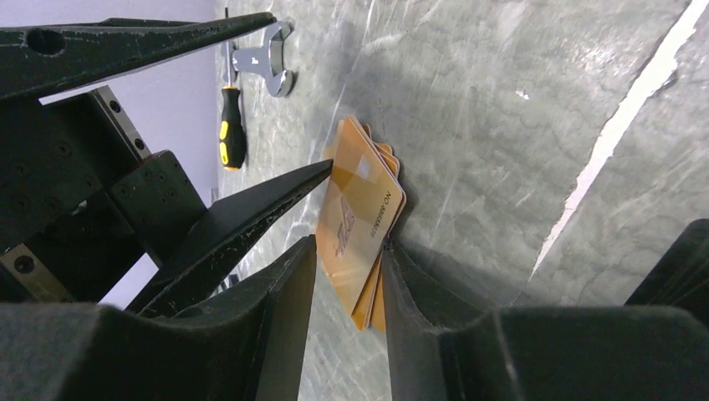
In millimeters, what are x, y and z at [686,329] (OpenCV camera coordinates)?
(29, 12, 32)

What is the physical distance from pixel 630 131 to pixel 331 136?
5.59 inches

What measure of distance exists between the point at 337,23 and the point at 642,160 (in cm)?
14.6

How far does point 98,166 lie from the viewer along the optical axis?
163 millimetres

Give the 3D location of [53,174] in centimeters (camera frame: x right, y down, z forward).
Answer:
(-11.0, -0.9, 12.8)

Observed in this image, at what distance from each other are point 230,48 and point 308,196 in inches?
8.87

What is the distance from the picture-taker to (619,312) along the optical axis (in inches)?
1.29

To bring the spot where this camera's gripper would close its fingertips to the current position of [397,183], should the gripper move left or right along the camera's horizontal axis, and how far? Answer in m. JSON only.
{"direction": "right", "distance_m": 0.020}

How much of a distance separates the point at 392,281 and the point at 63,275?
0.129 m

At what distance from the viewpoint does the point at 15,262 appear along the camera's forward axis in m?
0.119

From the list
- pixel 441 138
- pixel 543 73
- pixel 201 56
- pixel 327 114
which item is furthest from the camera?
pixel 201 56

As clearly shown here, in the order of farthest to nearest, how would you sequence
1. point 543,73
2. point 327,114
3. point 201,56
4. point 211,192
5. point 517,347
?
point 211,192 → point 201,56 → point 327,114 → point 543,73 → point 517,347

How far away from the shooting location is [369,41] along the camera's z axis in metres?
0.151

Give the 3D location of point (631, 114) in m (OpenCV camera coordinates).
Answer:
(0.053, -0.017, 0.071)

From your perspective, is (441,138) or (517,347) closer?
(517,347)

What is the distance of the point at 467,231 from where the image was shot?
114mm

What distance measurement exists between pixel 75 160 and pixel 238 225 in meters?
0.066

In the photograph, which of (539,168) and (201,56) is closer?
(539,168)

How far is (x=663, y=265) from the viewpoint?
6.8 cm

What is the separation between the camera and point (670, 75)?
2.56 inches

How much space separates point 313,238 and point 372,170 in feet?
0.123

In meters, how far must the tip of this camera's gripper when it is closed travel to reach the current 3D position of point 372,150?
0.040

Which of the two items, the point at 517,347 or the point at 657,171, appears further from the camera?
the point at 657,171

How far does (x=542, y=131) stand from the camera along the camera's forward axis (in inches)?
3.47

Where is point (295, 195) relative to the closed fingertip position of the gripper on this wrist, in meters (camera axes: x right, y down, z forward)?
(-0.026, -0.020, 0.025)

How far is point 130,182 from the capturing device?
0.528 ft

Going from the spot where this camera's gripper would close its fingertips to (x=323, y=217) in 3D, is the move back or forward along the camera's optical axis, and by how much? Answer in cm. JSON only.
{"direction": "forward", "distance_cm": 4.8}
